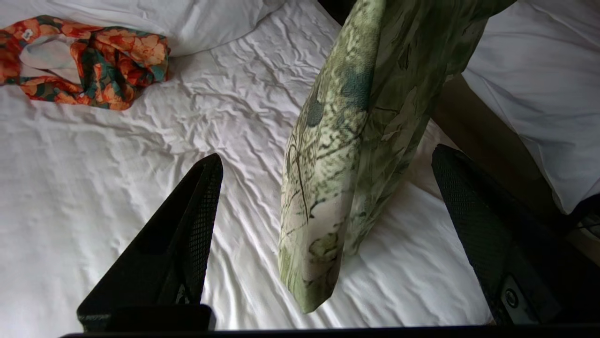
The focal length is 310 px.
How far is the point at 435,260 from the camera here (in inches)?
26.08

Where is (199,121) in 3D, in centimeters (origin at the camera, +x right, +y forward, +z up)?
(-27.4, 82.3, 14.1)

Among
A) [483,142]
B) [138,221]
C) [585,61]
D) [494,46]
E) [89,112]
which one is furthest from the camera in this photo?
[483,142]

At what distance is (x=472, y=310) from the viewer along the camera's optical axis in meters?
0.62

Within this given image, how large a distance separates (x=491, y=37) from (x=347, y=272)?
3.682ft

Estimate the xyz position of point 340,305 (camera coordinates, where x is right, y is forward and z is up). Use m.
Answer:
(0.082, 0.607, -0.268)

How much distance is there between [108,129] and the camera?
78.4 centimetres

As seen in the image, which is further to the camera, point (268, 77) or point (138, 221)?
point (268, 77)

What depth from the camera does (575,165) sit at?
3.613ft

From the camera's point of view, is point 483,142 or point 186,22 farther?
point 483,142

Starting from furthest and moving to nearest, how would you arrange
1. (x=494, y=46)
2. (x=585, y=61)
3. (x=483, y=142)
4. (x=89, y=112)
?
(x=483, y=142)
(x=494, y=46)
(x=585, y=61)
(x=89, y=112)

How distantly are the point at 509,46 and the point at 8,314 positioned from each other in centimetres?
163.4

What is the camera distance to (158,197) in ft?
2.28

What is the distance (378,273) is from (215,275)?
0.34m

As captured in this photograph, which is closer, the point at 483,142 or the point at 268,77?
the point at 268,77

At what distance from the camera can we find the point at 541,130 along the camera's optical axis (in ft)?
3.81

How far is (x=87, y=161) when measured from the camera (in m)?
0.73

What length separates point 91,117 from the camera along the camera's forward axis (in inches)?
31.33

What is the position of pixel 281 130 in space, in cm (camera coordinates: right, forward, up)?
(-5.1, 81.7, 11.4)

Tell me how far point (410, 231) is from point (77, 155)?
2.710ft

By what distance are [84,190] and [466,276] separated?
884 millimetres

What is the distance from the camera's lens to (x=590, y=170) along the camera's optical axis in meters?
1.07

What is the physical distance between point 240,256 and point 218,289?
79 mm
